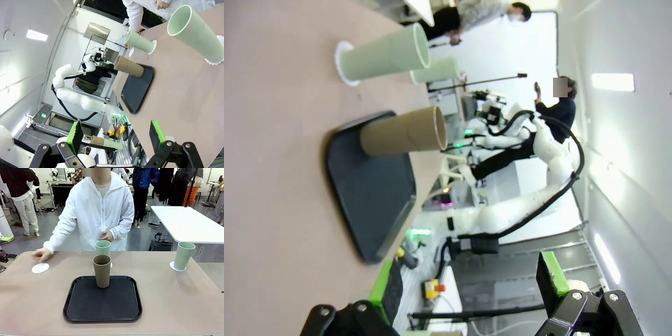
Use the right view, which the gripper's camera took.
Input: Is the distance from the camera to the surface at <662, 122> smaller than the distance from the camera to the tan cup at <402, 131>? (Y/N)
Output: N
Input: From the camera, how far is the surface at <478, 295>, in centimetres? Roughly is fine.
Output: 348 centimetres.
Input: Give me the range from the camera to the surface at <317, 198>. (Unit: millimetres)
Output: Looks like 345 millimetres.
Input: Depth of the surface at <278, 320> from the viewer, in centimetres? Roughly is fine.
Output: Looks like 22 centimetres.
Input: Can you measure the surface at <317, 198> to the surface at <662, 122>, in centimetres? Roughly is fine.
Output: ~246 centimetres
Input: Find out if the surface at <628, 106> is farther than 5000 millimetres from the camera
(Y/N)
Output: N
